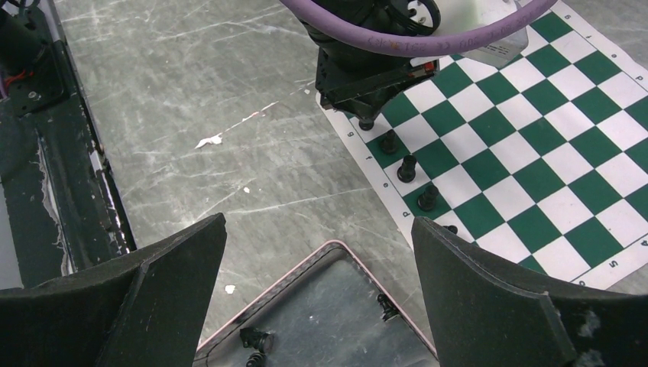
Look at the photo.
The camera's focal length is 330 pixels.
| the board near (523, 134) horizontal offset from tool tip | 8 inches right |
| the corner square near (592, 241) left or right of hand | Right |
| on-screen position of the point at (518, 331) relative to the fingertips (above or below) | Below |
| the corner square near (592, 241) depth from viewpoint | 12 inches |
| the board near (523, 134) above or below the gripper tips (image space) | Above |
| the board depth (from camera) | 14 inches |
